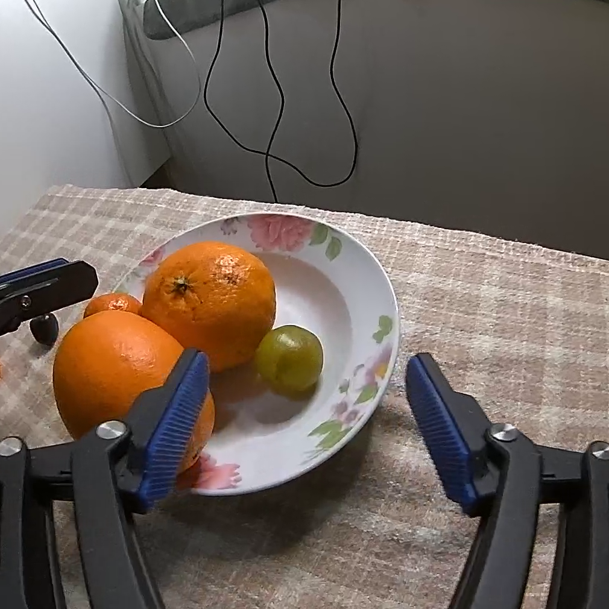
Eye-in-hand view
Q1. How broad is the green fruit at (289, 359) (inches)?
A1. 1.3 in

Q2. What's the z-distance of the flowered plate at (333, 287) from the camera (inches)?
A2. 8.5 in

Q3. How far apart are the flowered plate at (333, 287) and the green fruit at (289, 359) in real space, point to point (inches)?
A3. 2.3 in

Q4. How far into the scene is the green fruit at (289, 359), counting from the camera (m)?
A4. 0.173 m

